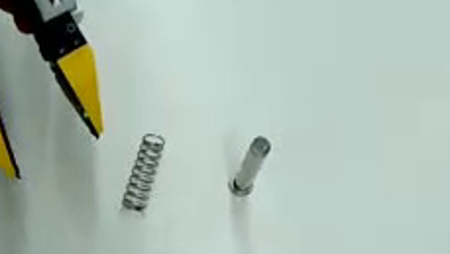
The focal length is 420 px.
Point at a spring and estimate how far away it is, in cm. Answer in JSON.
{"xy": [138, 190], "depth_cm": 26.7}
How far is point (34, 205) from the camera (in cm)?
25.5
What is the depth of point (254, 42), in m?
0.344
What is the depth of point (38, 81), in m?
0.299
